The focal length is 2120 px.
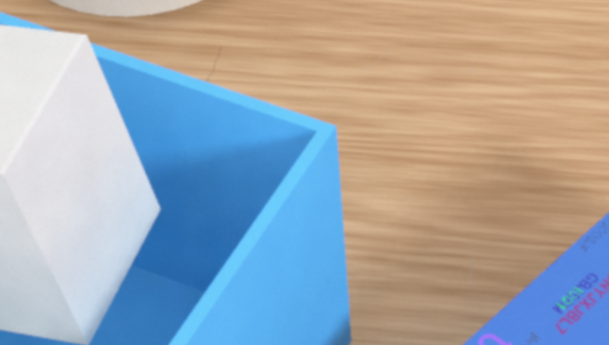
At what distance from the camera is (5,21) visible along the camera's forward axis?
768 millimetres

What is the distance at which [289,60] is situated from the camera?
3.008 feet

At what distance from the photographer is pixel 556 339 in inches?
28.80

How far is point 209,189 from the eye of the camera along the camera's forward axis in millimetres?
778

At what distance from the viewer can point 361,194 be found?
0.86 m
